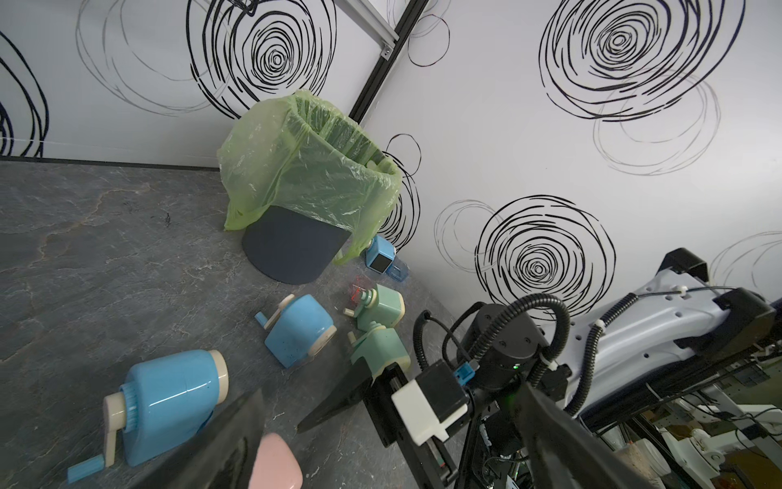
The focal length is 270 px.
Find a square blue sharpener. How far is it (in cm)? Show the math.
Position in the image: (381, 252)
Endpoints: (373, 269), (387, 241)
Size in pixels = sqrt((387 - 373)**2 + (269 - 241)**2) = 31 px
True size ~ 7.7 cm
Depth = focal length * true size / size in pixels = 270 * 7.7 / 31 = 67.1 cm
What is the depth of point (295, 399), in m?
0.361
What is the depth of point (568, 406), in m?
0.324
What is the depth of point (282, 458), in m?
0.240
